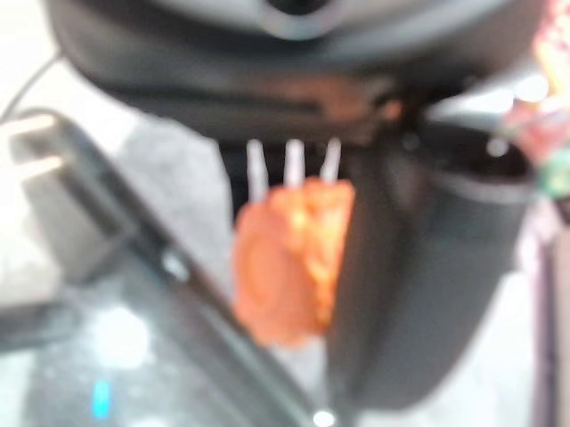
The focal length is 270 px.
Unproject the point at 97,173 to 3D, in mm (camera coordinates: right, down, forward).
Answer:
(-116, -29, 156)

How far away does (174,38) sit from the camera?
0.139 ft

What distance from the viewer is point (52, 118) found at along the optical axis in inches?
6.06

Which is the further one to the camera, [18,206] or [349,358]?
[18,206]

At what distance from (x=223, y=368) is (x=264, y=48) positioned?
0.17 m

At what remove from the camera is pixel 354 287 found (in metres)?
0.07

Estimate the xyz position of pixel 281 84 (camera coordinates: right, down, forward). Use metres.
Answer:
(-0.003, -0.026, 0.049)

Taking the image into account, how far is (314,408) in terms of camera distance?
18.2cm

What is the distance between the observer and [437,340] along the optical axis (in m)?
0.06

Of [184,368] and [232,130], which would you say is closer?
[232,130]

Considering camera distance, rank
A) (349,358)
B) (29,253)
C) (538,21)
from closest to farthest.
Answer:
(538,21)
(349,358)
(29,253)

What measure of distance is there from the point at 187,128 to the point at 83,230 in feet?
0.40

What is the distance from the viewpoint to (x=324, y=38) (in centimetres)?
4.3

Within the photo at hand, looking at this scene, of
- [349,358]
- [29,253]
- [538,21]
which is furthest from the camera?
[29,253]

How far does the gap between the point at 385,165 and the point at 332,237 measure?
2.39 inches

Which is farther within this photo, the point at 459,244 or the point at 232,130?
the point at 232,130

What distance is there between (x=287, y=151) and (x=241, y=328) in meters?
0.12

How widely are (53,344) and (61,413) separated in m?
0.03

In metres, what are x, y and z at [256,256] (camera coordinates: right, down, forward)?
(-0.019, 0.016, 0.127)

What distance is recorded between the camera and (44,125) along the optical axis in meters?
0.15

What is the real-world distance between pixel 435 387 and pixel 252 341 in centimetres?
12.5

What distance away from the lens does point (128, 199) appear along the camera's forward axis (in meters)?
0.16

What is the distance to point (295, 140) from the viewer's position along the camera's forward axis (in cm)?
7.9
